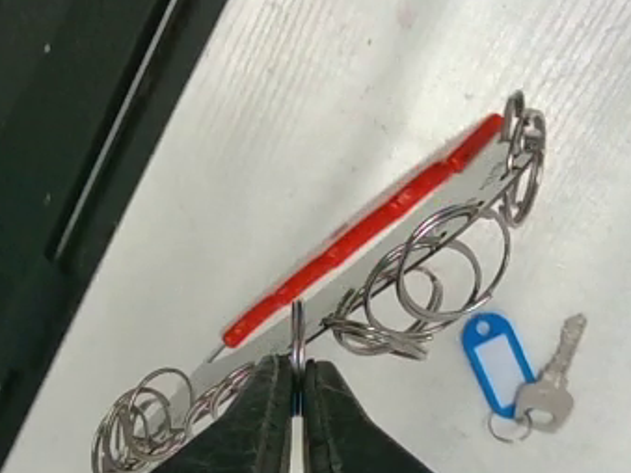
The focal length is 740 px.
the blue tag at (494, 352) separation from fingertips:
18cm.
